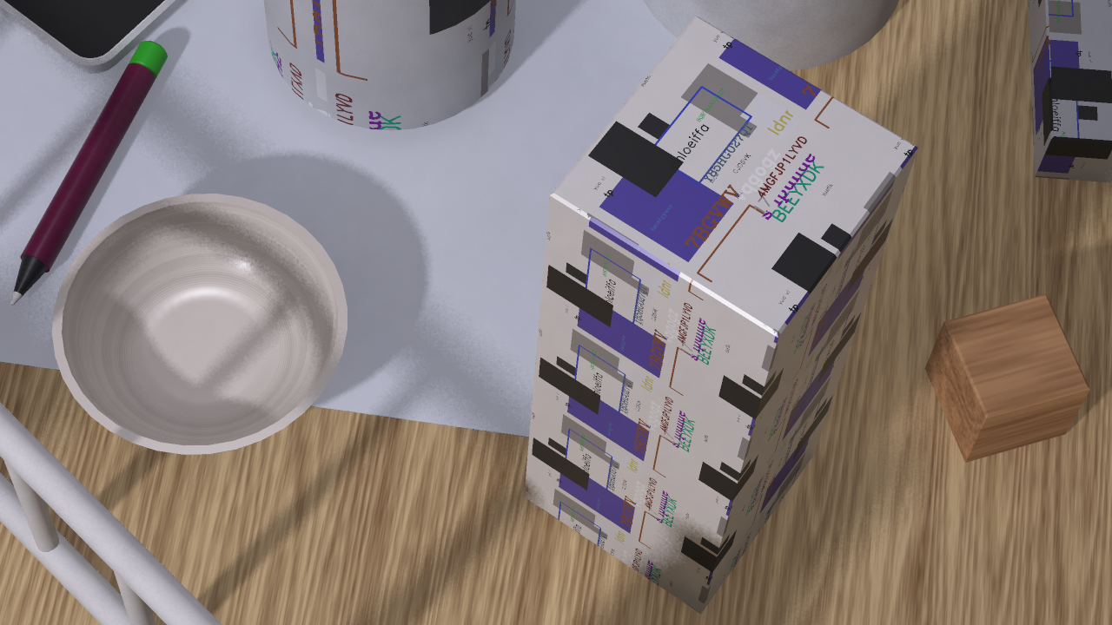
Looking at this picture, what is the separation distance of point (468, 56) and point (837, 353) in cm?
18.0

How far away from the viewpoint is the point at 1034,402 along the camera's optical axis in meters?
0.76

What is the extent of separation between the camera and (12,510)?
2.456 feet

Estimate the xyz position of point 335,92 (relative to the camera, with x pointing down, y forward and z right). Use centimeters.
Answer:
(-7.3, 81.0, -7.3)

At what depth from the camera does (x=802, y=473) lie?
2.559ft

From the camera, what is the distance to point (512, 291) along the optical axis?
31.70 inches

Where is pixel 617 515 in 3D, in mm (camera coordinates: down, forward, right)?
(61, 735, 18)

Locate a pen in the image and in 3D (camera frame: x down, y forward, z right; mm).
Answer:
(89,166), at (-48, 808, -154)

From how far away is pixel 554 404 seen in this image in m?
0.70

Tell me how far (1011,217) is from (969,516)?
112 mm

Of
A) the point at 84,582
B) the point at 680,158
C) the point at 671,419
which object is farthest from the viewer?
the point at 84,582

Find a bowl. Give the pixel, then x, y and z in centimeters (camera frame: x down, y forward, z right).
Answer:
[200,324], at (0.4, 79.0, -11.5)

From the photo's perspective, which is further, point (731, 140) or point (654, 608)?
point (654, 608)

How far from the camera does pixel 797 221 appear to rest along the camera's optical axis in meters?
0.60

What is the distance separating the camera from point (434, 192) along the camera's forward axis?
32.32 inches

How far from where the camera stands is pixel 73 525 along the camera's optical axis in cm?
66.4

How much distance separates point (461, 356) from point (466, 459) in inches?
1.44

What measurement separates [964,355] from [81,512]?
0.28 m

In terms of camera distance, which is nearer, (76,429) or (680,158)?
(680,158)
